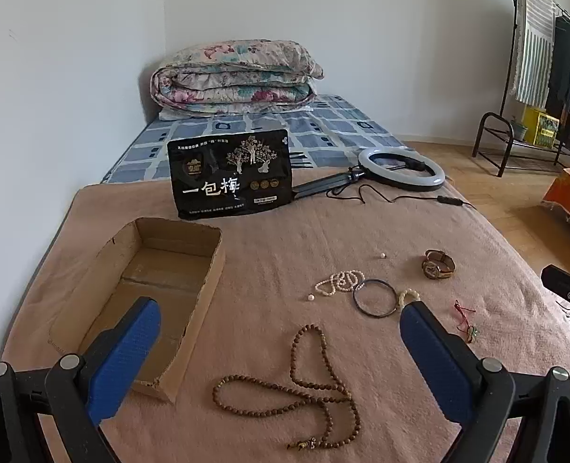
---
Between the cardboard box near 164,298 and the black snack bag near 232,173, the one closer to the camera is the cardboard box.
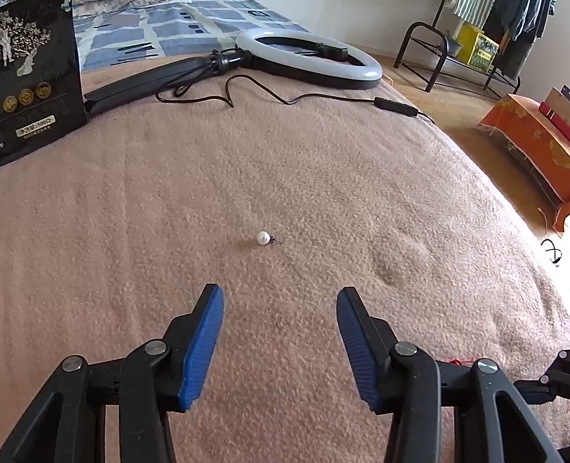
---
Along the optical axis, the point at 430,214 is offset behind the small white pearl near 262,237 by 5.7 cm.
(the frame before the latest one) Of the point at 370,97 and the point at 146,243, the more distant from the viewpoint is the point at 370,97.
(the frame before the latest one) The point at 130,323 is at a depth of 8.8 cm.
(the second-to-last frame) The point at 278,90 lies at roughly 117.0 cm from the camera.
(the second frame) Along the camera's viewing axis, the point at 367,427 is 13.0 cm out.
